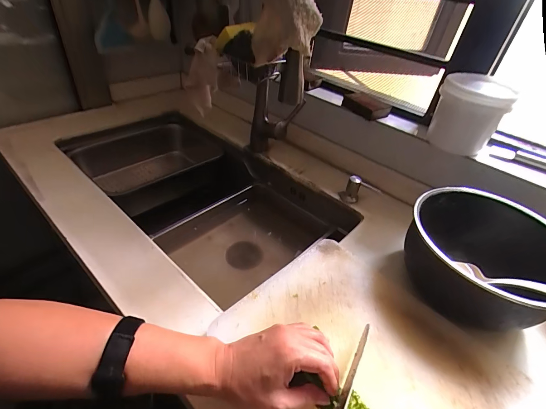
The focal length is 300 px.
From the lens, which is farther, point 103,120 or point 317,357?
point 103,120

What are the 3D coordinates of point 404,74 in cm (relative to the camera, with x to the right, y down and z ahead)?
(51.0, -50.3, 116.9)

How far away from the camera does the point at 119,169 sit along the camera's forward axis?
34.26 inches

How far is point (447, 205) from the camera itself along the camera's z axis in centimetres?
54.3

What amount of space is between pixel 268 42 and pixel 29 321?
0.52 metres

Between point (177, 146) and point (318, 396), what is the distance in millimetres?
871

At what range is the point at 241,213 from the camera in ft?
2.55

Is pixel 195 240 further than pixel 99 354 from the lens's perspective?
Yes

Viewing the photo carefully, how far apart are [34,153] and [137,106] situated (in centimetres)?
33.6

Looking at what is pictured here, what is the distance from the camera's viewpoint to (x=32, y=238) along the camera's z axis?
86.7cm

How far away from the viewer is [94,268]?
47.8 cm

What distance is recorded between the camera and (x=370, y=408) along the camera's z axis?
1.112 feet

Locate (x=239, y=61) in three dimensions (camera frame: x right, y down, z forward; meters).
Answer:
(-0.072, -0.307, 0.647)

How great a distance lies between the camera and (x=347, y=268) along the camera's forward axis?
498 millimetres

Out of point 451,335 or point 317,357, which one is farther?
point 451,335

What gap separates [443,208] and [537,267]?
0.18 meters

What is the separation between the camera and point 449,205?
543 millimetres

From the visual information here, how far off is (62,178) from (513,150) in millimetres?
932

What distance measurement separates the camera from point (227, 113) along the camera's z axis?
892 mm

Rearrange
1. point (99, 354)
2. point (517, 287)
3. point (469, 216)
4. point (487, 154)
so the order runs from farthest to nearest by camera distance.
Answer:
point (487, 154) > point (469, 216) > point (517, 287) > point (99, 354)

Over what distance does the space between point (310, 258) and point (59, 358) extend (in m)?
0.35

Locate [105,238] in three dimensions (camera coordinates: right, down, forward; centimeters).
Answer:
(-28.9, 5.8, 52.1)

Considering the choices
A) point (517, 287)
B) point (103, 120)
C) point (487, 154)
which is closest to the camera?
point (517, 287)
